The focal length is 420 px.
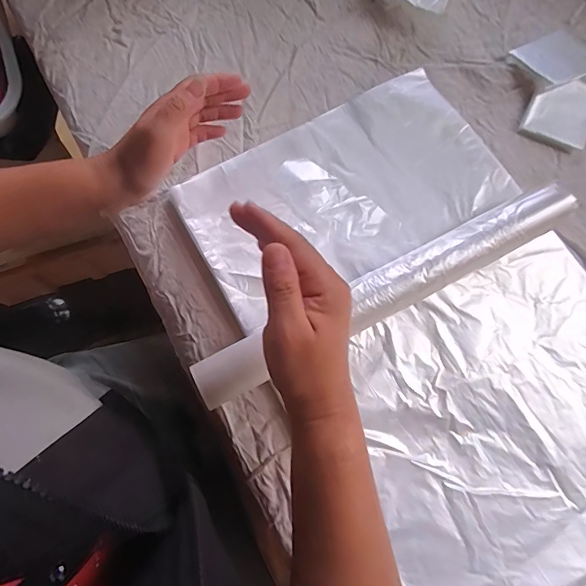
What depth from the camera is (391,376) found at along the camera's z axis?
1.301ft

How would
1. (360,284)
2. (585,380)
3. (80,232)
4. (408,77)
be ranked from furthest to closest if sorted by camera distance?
1. (80,232)
2. (408,77)
3. (585,380)
4. (360,284)

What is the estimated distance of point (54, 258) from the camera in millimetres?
745

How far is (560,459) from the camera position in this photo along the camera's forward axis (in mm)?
403

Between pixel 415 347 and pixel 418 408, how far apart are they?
0.170ft

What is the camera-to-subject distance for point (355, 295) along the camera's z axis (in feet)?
1.211

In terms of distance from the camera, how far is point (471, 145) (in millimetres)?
458

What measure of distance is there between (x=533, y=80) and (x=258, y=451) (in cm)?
49.0

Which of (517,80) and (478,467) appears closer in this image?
(478,467)

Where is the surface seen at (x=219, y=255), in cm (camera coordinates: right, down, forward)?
(-7.3, -3.6, 39.2)

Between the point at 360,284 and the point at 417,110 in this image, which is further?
the point at 417,110

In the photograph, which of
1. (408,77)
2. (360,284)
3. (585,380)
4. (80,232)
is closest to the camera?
(360,284)

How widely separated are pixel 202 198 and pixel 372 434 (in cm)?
26.5

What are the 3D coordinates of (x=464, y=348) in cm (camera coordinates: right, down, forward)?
(14.7, 4.8, 41.3)

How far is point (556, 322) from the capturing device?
0.433 m

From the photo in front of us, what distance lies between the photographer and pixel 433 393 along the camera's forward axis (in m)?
0.400

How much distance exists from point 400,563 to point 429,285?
221 mm

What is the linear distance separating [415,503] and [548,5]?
57.5cm

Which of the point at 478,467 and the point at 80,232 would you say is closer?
the point at 478,467

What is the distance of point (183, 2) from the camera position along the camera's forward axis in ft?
1.527

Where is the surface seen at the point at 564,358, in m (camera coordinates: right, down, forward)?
(0.234, 0.056, 0.427)

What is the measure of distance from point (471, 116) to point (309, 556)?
0.454m

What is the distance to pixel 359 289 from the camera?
0.372 meters
